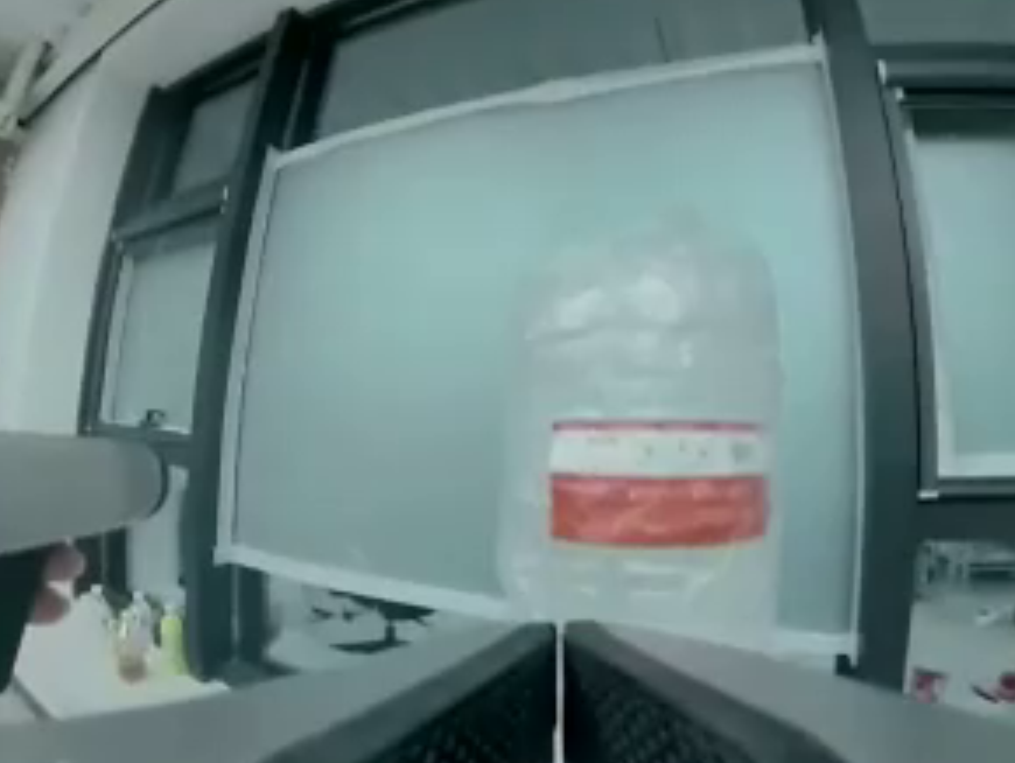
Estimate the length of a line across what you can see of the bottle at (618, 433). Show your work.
Real size ≈ 22.1 cm
Endpoints: (510, 432), (773, 436)
Size in pixels = √((773 − 510)² + (436 − 432)²) = 263 px
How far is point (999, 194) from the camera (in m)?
0.802
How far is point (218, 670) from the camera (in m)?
1.271
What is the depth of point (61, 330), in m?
1.592
